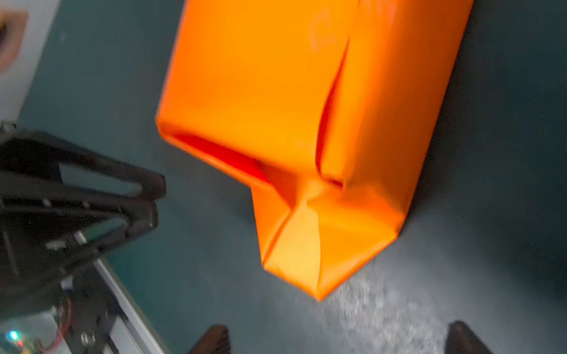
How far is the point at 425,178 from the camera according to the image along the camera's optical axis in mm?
179

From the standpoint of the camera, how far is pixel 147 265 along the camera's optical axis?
0.333 meters

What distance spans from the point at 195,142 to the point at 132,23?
10.78 inches

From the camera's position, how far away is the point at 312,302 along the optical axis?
0.220 m

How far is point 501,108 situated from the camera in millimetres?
156

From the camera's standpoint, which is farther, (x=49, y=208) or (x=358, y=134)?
(x=49, y=208)

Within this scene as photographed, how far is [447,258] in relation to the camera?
0.169m

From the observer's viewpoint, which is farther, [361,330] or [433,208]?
[361,330]

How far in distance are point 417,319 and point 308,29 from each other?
153 mm

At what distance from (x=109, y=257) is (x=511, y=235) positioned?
367mm

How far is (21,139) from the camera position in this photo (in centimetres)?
18.6

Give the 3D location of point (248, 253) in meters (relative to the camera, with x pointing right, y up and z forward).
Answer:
(-0.024, -0.053, 0.258)

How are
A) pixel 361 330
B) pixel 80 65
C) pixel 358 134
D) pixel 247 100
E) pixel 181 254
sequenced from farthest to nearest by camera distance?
pixel 80 65, pixel 181 254, pixel 361 330, pixel 247 100, pixel 358 134

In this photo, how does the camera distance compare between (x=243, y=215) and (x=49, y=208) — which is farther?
(x=243, y=215)

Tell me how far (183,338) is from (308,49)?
252mm

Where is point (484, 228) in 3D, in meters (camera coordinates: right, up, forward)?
(0.105, -0.025, 0.159)

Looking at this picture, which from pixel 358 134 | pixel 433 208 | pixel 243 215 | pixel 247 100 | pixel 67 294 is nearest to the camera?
pixel 358 134

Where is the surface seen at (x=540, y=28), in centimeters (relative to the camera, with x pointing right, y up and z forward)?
(13.3, 7.2, 14.7)

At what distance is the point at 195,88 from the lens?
0.583 ft

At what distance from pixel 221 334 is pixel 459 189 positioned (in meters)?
0.137

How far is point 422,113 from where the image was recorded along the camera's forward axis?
6.11 inches

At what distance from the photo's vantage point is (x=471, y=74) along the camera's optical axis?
166mm

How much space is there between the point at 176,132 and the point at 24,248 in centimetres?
8.7
